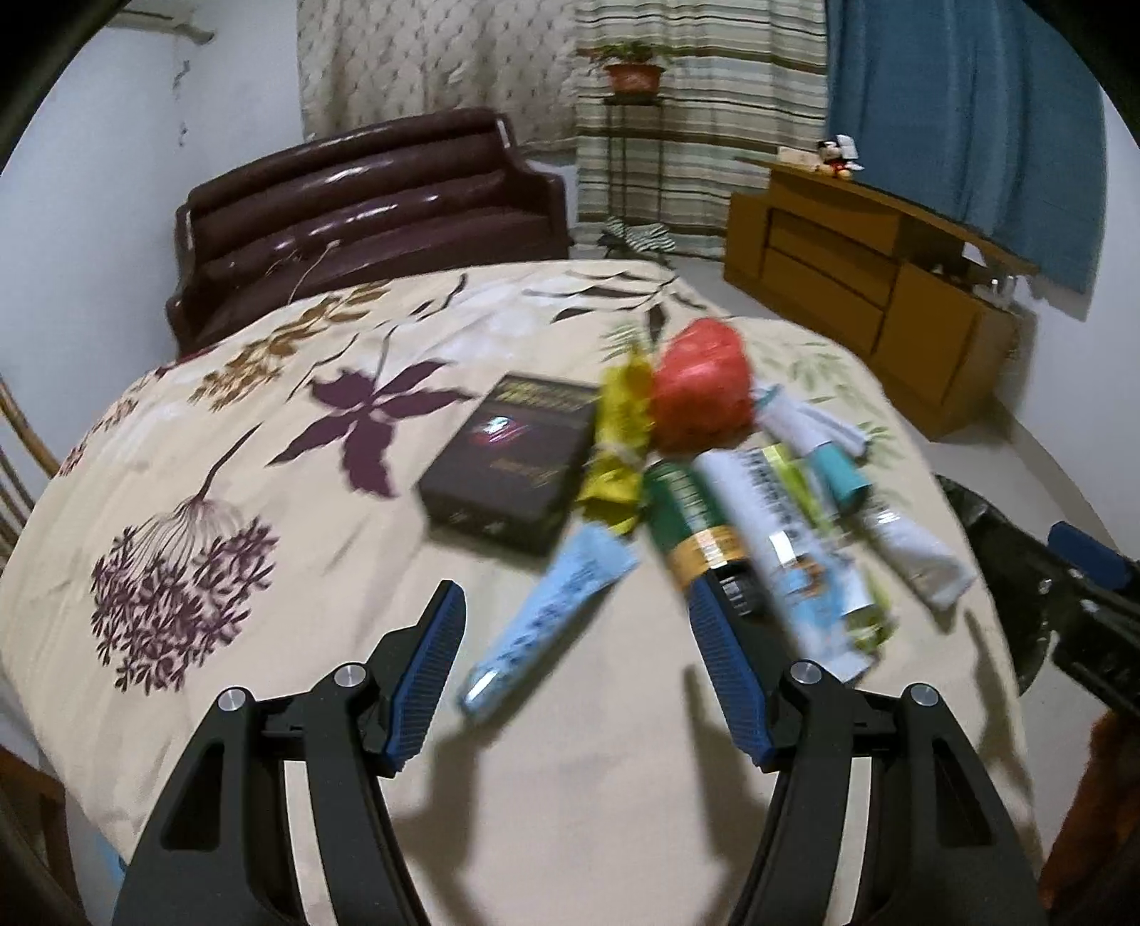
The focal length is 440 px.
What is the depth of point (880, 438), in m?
0.204
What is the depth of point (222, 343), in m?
0.395
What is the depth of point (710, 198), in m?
1.946
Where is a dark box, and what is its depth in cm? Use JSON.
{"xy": [504, 480], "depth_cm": 16.5}
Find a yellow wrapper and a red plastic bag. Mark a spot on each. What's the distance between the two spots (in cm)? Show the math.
Yellow wrapper: pixel (611, 490), depth ≈ 17.4 cm
Red plastic bag: pixel (702, 384), depth ≈ 18.8 cm
Offset across the image ≈ 6.3 cm
Depth offset = 18.8 - 17.4 = 1.4 cm
Straight-line distance = √(offset across the image² + depth offset²) = √(6.3² + 1.4²) = 6.5 cm
